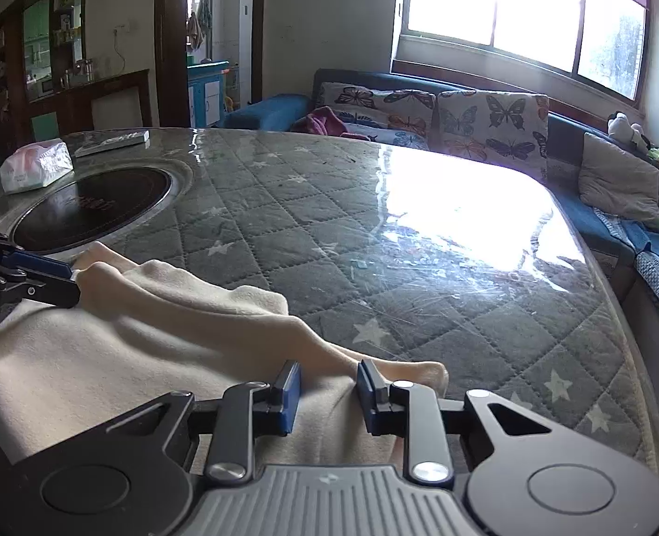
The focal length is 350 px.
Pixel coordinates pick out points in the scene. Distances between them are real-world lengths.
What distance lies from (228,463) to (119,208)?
1.237 feet

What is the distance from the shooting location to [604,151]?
1380 millimetres

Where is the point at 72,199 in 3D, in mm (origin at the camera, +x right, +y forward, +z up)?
(-348, 368, 98)

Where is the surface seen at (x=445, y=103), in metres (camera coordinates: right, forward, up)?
(0.585, 1.548, 0.840)

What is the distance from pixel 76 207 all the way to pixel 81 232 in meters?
0.081

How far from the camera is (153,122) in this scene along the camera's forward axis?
90.30 inches

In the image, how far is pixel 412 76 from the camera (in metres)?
1.749

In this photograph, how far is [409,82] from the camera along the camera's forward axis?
5.353ft

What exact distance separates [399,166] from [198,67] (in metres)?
3.018

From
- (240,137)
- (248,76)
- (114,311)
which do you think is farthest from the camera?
(248,76)

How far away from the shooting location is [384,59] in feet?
5.597

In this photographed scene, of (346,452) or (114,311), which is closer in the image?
(346,452)

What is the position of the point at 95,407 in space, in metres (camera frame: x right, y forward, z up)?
(-0.112, 0.128, -0.065)

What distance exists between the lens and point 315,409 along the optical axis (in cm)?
12.6

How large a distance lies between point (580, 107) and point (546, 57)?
467mm

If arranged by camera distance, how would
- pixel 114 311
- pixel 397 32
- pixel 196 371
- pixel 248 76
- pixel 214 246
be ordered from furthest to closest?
pixel 248 76 → pixel 397 32 → pixel 214 246 → pixel 114 311 → pixel 196 371

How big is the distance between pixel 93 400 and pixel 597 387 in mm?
297

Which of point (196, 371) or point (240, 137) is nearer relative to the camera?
point (196, 371)

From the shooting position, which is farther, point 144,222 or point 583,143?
point 583,143

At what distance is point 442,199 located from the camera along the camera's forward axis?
0.379 meters

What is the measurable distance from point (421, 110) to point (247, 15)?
3523mm

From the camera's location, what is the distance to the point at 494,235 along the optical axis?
319 mm

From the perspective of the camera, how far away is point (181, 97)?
232.5cm
